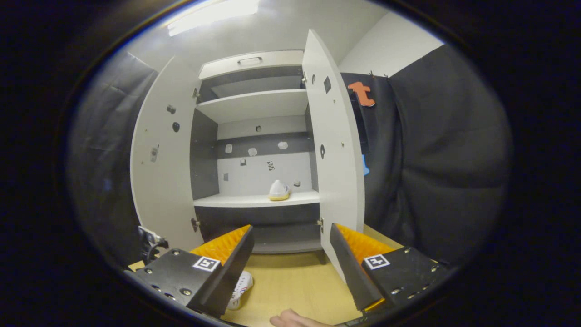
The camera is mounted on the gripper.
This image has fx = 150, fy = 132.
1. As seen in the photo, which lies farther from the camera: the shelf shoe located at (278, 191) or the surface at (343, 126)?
The shelf shoe located at (278, 191)
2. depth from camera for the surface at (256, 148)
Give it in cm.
75 centimetres
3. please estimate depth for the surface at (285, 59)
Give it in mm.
477 millimetres
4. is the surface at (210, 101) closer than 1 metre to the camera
Yes
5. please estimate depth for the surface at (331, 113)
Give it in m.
0.27 metres
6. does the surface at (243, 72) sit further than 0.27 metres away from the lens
Yes
